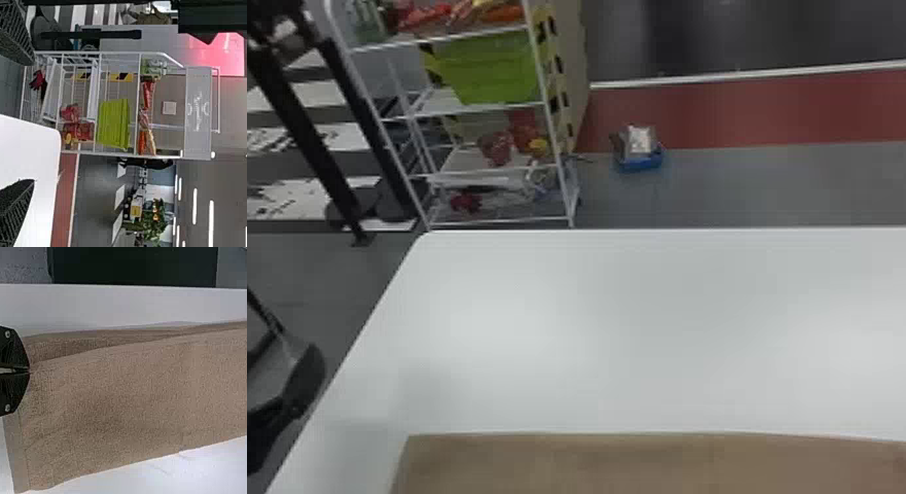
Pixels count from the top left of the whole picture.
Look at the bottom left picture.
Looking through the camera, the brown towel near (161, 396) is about 0.293 meters away.
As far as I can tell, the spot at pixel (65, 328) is 0.241 meters from the camera.
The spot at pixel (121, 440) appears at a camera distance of 0.280 meters.
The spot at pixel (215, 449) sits 0.355 meters from the camera.
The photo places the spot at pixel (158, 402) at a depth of 0.292 meters.
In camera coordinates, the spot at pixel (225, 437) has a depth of 0.343 meters.
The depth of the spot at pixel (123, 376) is 0.269 meters.
